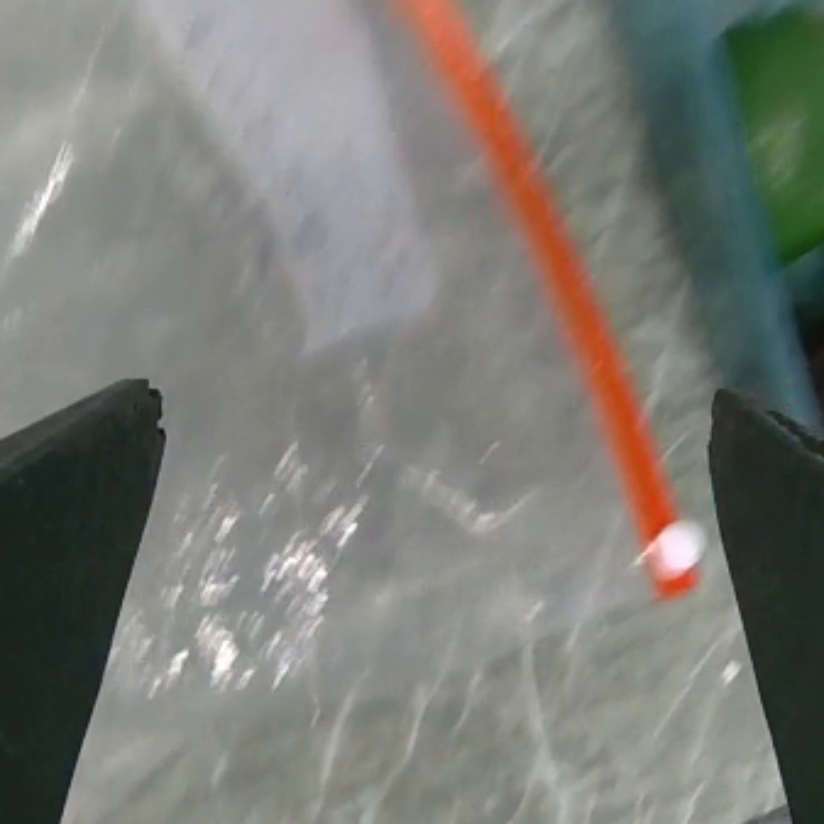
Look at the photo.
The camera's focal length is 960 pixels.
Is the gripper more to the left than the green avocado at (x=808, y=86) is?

Yes.

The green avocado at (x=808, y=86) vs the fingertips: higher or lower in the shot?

The green avocado at (x=808, y=86) is higher in the shot.

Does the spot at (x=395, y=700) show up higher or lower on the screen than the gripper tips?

The spot at (x=395, y=700) is lower in the picture.

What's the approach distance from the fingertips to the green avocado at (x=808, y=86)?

It's 158 mm.

